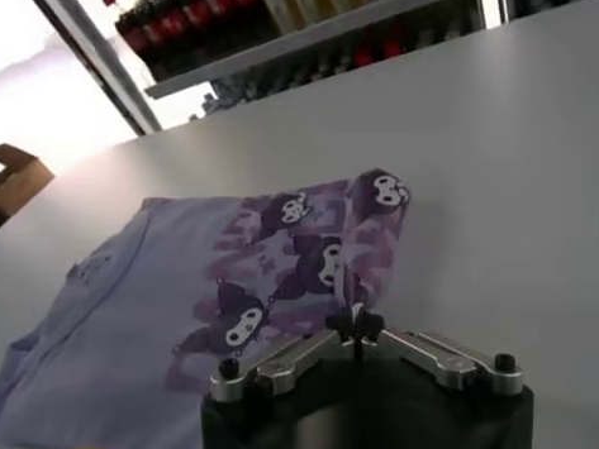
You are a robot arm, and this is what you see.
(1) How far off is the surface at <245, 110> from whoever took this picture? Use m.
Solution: 0.541 m.
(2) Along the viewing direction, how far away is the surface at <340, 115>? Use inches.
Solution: 16.4 in.
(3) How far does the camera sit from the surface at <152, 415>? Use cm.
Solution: 22.9 cm.
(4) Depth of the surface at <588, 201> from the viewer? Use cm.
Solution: 21.2 cm.
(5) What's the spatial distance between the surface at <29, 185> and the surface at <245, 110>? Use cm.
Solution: 225.7 cm.
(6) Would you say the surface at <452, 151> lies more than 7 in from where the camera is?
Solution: Yes.
